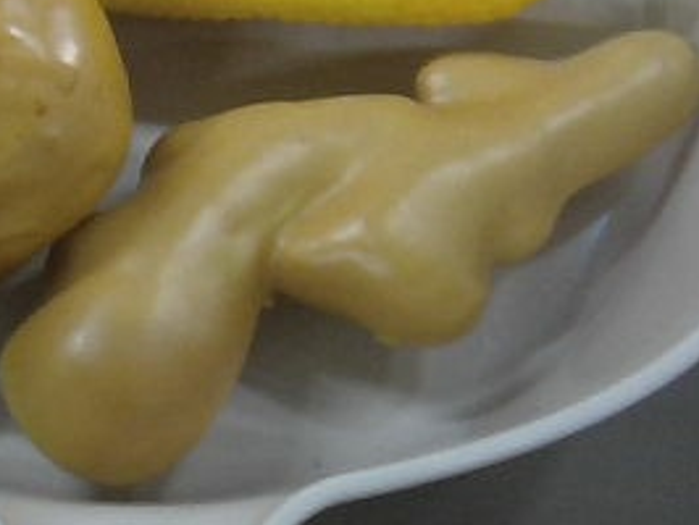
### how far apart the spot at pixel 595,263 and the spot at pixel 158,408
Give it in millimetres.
89mm

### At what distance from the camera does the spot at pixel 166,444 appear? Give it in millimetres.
193mm

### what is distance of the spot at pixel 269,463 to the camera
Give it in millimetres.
212mm

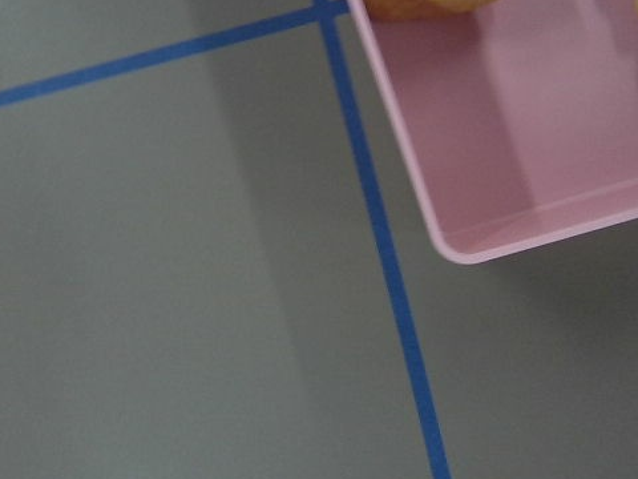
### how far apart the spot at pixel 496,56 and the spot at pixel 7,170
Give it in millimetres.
303mm

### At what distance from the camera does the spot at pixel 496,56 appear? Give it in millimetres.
353mm

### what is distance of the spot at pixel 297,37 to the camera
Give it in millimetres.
364mm

